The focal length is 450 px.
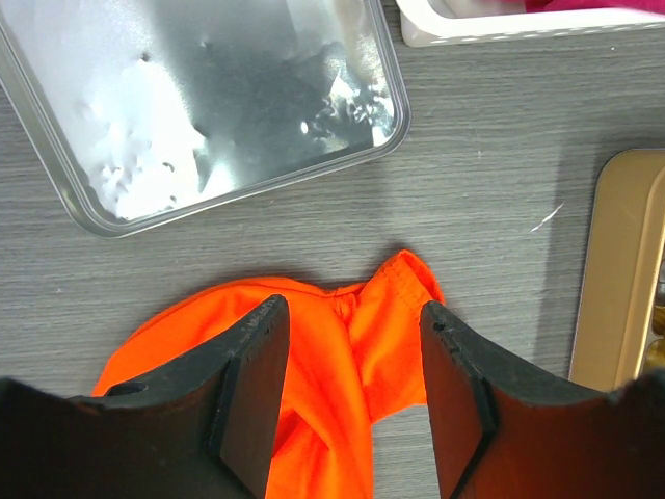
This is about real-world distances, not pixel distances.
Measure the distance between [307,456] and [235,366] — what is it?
0.613 feet

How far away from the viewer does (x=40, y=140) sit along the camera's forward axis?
24.2 centimetres

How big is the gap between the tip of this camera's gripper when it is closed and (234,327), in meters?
0.046

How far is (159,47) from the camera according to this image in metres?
0.230

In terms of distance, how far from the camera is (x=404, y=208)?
252mm

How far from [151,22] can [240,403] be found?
210 millimetres

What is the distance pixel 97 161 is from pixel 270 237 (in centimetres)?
9.9

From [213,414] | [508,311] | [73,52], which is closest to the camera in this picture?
[213,414]

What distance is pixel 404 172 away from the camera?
246 mm

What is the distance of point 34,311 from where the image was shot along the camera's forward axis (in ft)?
0.883

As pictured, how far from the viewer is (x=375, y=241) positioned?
10.12 inches

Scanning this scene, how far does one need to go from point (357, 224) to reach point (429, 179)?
4.7 cm

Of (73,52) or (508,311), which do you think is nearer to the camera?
(73,52)

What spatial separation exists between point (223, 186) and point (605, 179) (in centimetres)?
21.1

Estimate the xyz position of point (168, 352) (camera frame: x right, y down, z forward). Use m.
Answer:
(-0.092, 0.058, 0.259)

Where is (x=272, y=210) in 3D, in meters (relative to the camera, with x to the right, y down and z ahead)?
(-0.033, -0.022, 0.252)

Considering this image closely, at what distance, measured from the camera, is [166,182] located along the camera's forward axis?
24.8cm

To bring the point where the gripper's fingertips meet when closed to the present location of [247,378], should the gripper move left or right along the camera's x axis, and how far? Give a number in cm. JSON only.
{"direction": "left", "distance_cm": 2.5}

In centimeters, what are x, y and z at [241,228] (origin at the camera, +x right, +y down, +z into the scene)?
(-5.0, -1.2, 25.5)

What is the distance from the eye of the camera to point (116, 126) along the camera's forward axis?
0.789ft

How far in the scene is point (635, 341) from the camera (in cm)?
21.6

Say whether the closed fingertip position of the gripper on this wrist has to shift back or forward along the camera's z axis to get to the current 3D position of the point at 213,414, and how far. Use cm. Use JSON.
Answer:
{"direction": "back", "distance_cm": 7.4}

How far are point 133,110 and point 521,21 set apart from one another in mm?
189

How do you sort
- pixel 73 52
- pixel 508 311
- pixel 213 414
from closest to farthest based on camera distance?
pixel 213 414 < pixel 73 52 < pixel 508 311

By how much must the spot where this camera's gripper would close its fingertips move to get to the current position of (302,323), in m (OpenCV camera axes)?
(-0.023, 0.022, 0.101)

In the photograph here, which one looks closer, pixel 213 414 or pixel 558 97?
pixel 213 414
